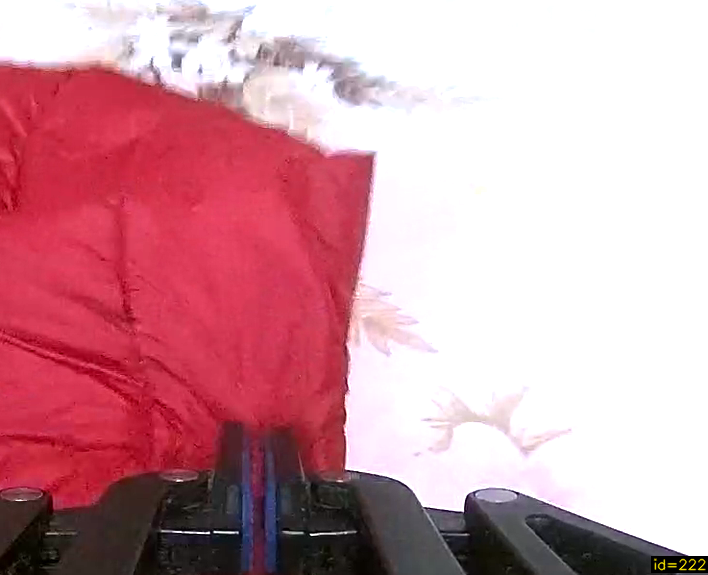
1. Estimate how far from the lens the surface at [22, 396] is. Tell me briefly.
I'd estimate 18.1 centimetres.
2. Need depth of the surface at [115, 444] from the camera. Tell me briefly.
The depth is 17.3 centimetres.
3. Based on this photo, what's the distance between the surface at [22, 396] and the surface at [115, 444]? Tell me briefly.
I get 3.3 centimetres.
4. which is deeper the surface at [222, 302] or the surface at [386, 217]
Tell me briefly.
It would be the surface at [386, 217].
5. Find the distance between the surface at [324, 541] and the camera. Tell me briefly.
The camera is 9.3 centimetres from the surface at [324, 541].
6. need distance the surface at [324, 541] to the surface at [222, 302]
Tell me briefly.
About 11.7 centimetres apart.
